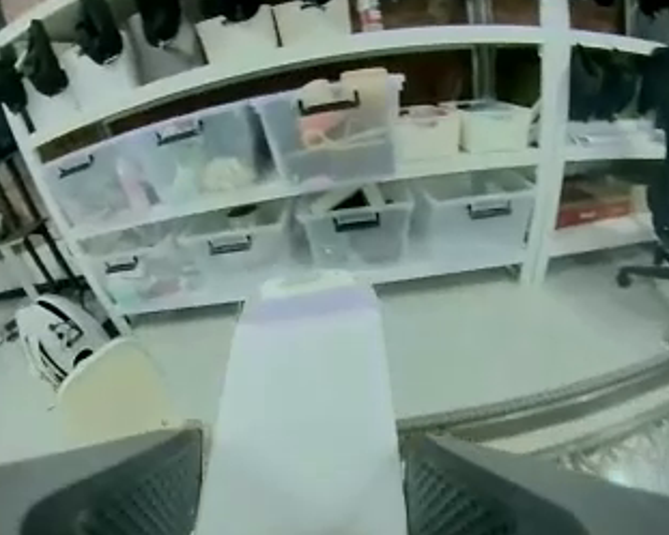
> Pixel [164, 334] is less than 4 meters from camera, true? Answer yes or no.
yes
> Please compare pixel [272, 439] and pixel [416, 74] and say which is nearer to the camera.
pixel [272, 439]
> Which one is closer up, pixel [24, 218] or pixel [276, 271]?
pixel [276, 271]
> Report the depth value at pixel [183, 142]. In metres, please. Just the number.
0.99
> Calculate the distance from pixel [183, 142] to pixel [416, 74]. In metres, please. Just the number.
1.14
